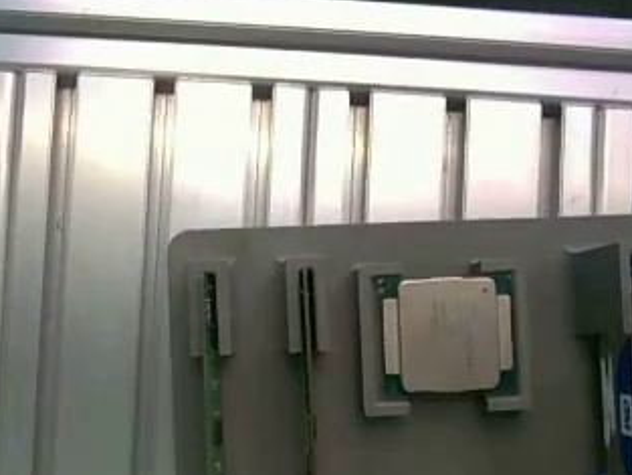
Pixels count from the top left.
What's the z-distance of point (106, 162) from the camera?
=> 31.8 cm
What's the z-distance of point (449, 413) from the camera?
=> 31.3 cm
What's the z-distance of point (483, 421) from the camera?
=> 31.4 cm
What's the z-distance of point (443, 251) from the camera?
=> 32.2 cm
